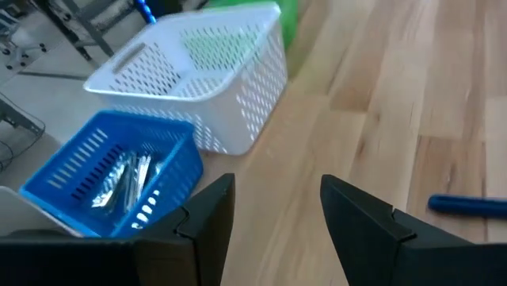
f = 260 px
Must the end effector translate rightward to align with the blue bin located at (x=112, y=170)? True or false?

False.

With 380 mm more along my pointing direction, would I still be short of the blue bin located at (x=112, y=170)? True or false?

False.

